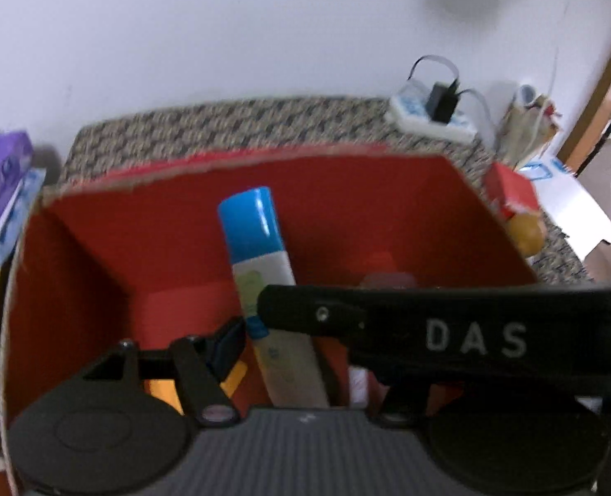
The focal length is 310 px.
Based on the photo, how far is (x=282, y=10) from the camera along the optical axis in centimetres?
37.8

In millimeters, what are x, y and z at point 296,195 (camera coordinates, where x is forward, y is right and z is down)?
(205, -6, -35)

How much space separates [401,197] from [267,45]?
1.204ft

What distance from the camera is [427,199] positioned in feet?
0.780

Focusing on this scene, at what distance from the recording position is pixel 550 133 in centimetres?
62.8

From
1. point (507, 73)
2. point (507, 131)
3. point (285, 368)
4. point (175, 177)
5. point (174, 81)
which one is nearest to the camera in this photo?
point (285, 368)

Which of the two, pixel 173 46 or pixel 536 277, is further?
pixel 173 46

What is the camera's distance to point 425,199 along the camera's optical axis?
23.9 cm

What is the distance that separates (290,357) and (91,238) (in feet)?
0.481

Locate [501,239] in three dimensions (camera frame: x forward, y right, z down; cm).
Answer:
(17.3, 12.9, -0.5)

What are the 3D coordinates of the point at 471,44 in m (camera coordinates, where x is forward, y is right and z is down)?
(0.510, 0.376, -0.466)

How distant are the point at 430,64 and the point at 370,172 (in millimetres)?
523

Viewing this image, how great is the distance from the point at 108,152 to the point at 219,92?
21.0cm

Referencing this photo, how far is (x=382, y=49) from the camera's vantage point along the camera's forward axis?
0.484 metres

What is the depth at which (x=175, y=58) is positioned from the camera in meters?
0.382

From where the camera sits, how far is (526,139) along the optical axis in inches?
26.07

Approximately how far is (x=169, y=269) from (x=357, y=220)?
0.155 m

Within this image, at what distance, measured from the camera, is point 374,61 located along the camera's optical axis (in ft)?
1.647

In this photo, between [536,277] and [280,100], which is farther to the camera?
[280,100]

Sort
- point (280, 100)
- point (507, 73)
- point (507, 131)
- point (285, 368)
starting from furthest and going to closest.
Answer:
point (507, 131) → point (507, 73) → point (280, 100) → point (285, 368)

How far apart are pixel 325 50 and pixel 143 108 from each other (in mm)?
326

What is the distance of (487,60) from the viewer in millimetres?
555

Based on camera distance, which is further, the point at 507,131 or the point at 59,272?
the point at 507,131
